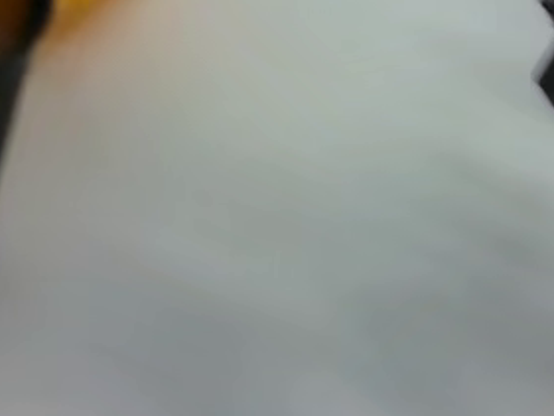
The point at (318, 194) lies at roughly 42.6 centimetres from the camera.
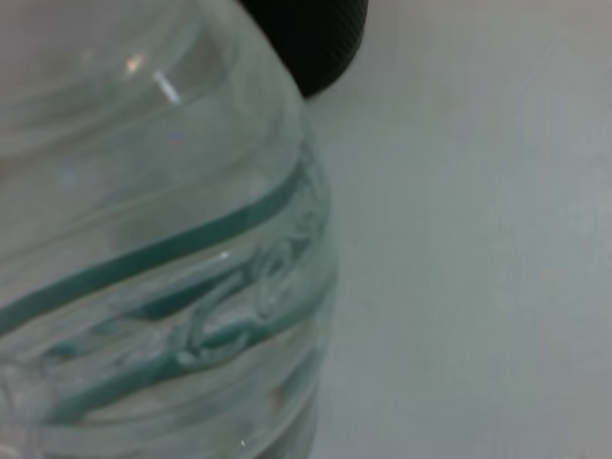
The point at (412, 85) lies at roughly 25.2 centimetres from the camera.
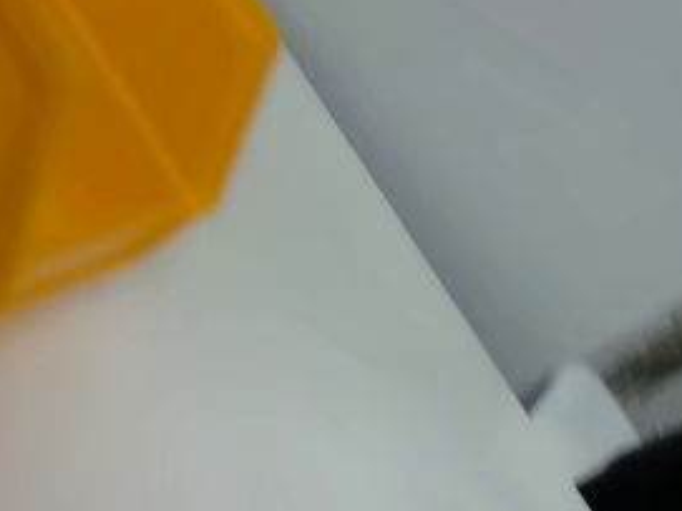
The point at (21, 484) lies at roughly 49.4 centimetres from the camera.
